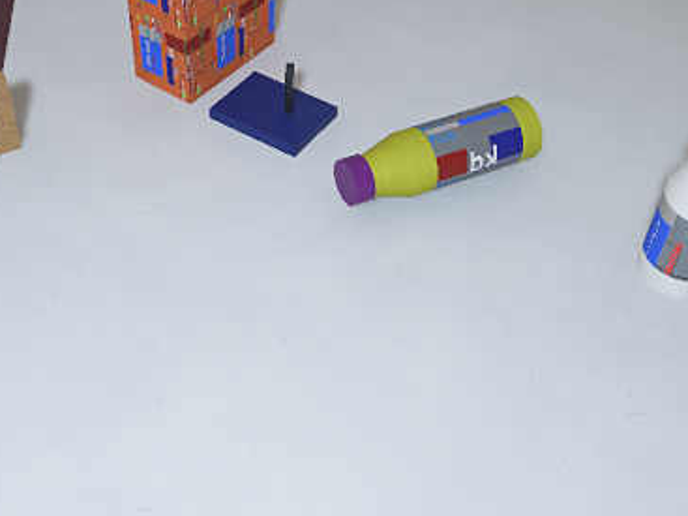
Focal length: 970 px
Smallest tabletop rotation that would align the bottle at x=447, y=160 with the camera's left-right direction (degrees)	28
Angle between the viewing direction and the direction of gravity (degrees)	43
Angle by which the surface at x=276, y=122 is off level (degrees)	1
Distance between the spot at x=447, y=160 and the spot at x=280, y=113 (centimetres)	13
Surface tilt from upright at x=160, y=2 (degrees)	0
